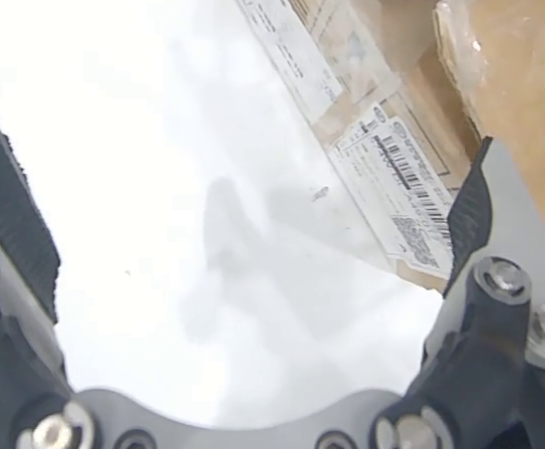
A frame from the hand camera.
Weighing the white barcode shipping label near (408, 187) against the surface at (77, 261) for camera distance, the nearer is the white barcode shipping label near (408, 187).
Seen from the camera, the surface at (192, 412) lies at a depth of 31.6 cm.
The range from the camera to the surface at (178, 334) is 31.3 cm.
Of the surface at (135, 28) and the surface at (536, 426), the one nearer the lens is the surface at (536, 426).
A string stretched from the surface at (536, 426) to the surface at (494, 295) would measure 2.1 cm.
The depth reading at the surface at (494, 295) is 8.7 cm.
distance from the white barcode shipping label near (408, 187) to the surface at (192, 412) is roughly 19.7 cm
